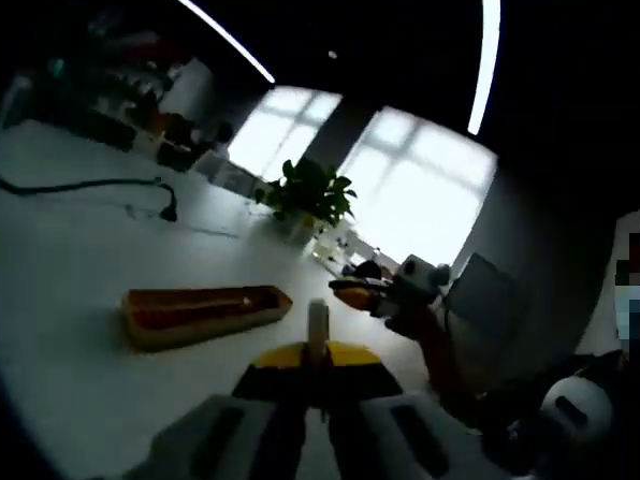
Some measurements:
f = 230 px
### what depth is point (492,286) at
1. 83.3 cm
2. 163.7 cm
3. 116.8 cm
2. 163.7 cm

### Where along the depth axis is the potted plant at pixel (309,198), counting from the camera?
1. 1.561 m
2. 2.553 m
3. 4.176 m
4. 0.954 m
4. 0.954 m

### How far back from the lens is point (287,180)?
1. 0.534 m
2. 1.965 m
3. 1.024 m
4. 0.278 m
3. 1.024 m

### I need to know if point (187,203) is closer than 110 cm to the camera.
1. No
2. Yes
2. Yes

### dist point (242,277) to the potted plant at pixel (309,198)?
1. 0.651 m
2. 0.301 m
1. 0.651 m

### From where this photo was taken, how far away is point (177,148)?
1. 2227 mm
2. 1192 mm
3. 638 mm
1. 2227 mm

